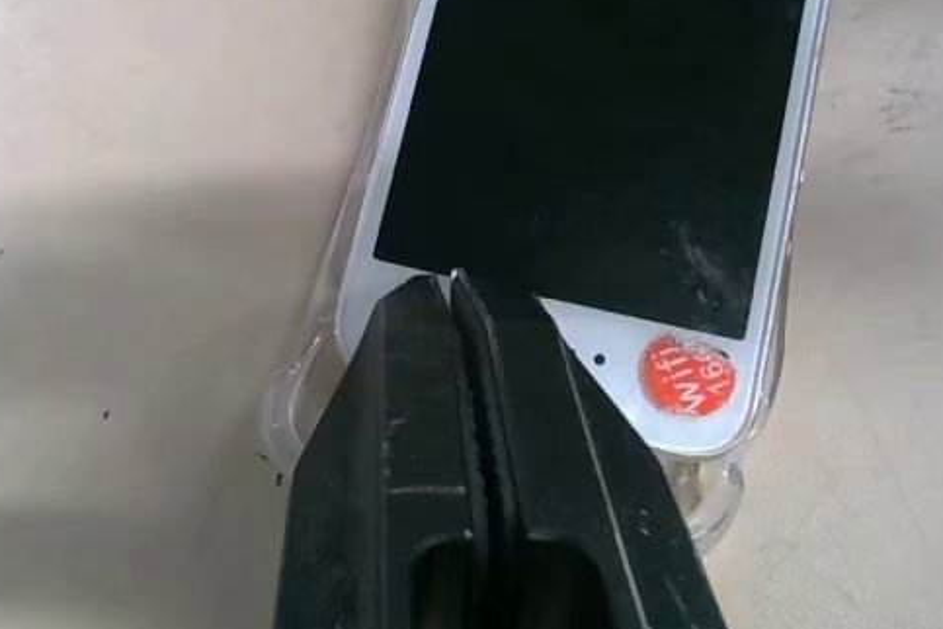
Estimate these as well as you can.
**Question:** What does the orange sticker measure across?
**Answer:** approximately 1.1 cm

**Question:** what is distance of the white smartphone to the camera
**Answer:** approximately 10.3 cm

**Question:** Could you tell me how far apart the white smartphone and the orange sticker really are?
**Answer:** approximately 3.8 cm

